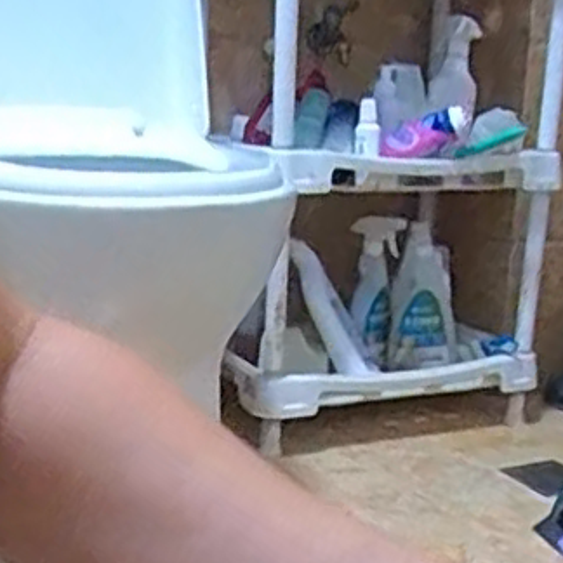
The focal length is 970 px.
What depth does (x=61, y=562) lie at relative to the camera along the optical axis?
0.36 meters

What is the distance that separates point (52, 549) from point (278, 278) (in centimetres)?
89.8

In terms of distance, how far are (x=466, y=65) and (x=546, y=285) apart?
0.41 metres

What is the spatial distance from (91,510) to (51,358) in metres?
0.06

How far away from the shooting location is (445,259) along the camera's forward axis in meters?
1.47

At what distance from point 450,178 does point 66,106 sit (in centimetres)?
51.4

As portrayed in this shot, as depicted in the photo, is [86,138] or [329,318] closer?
[86,138]

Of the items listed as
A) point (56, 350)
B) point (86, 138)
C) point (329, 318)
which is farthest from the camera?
point (329, 318)

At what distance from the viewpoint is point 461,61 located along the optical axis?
4.474 ft

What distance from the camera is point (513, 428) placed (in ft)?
4.69

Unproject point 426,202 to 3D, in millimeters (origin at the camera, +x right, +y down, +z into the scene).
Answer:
(218, -116, 1486)

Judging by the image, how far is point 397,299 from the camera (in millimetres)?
1465

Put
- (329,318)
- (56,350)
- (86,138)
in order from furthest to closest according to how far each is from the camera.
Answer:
(329,318), (86,138), (56,350)

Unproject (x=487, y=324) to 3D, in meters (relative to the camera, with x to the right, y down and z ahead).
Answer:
(0.333, 0.070, 1.574)

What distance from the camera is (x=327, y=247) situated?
58.55 inches

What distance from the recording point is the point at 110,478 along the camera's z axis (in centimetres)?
36.1

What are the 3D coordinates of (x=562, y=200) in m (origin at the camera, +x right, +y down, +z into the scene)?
(0.437, -0.124, 1.540)

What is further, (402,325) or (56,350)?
(402,325)

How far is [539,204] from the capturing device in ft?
4.67

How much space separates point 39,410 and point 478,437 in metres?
1.13

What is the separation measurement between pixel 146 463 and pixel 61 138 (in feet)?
2.81

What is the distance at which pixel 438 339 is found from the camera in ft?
4.77
